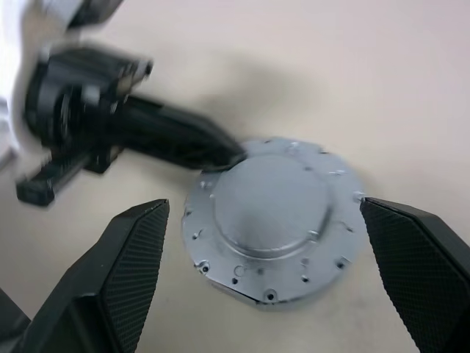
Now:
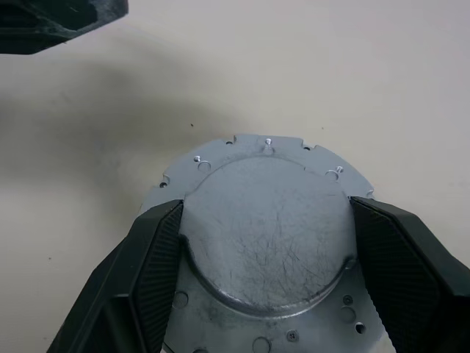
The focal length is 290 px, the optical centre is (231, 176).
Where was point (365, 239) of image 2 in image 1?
on the gripper
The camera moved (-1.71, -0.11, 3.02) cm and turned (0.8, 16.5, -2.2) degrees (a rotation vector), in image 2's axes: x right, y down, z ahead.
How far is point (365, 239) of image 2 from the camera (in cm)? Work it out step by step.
In image 1: it moves with the camera, so can't triangulate
Estimated depth: about 8.6 cm
